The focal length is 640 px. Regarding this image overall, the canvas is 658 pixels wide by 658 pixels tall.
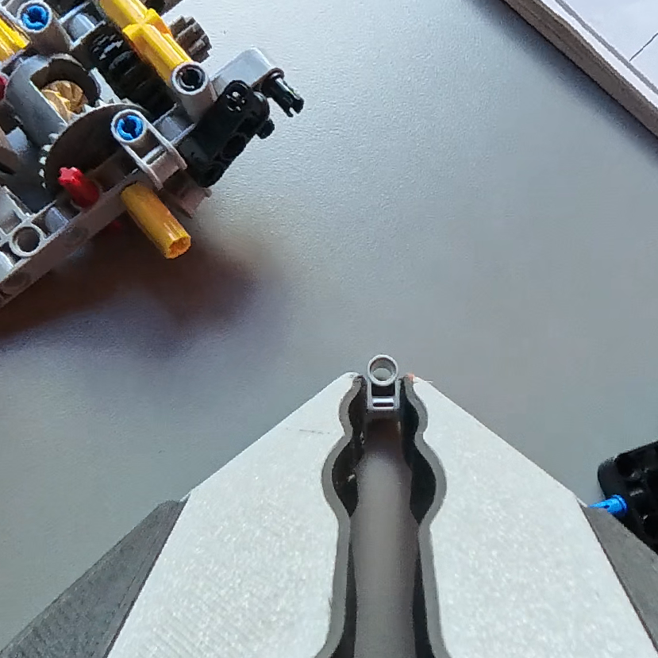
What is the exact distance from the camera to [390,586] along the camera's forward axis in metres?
0.14

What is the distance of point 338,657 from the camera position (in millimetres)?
69

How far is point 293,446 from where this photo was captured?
108mm

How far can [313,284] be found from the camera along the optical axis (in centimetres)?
16.7

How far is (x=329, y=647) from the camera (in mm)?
68

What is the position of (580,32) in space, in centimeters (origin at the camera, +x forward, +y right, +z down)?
(20.6, 7.7, -8.6)

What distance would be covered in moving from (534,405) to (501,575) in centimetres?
8.9

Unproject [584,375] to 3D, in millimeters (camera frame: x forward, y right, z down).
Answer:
(165, 69, 13)

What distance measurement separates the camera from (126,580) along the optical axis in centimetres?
8.0

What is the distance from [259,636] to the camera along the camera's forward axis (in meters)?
0.07

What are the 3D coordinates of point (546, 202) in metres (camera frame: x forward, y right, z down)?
(0.188, 0.063, -0.034)

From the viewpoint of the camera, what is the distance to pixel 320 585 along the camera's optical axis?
0.254 feet

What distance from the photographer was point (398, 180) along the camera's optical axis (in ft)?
0.60
